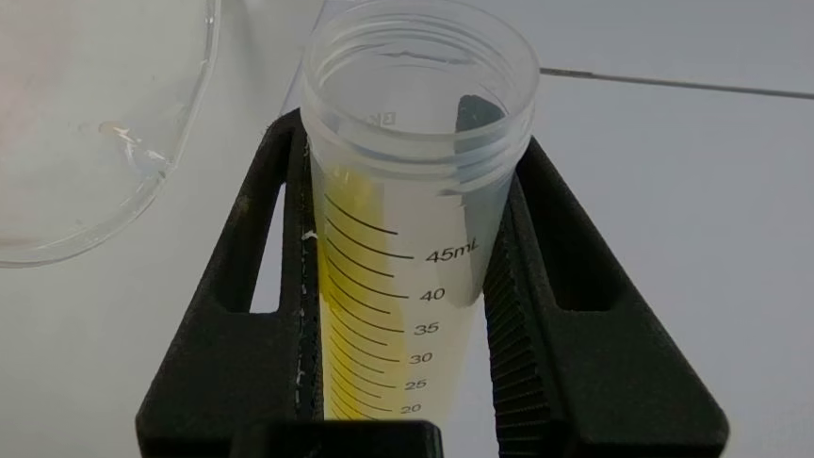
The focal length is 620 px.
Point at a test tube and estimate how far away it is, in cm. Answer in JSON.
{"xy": [412, 169], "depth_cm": 9.1}
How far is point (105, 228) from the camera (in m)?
0.265
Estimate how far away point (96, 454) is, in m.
0.279
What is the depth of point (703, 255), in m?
0.320
